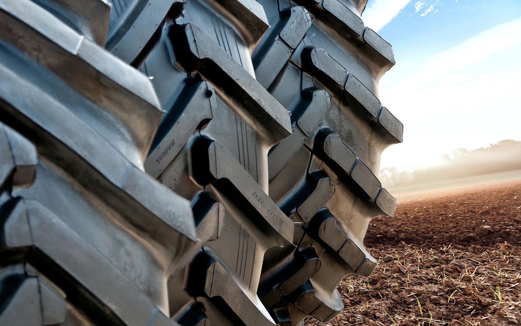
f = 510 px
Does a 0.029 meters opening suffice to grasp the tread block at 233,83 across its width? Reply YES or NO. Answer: NO
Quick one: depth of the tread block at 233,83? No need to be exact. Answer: 87 centimeters
